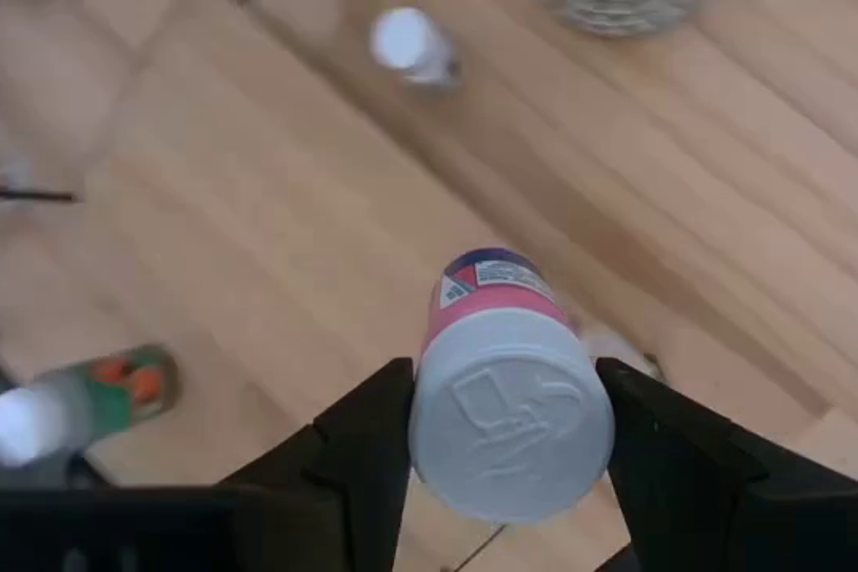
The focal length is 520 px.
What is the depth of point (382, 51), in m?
0.30
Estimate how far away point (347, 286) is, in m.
0.35
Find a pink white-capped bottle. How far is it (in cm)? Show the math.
Pixel: (506, 390)
Edge pixels: (417, 374), (609, 400)
Size in pixels = √((609 - 417)² + (400 - 374)²) = 194 px
Actual size ≈ 3.5 cm
Distance from the camera = focal length · actual size / size in pixels = 520 · 3.5 / 194 = 9.4 cm
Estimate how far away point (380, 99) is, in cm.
37.2
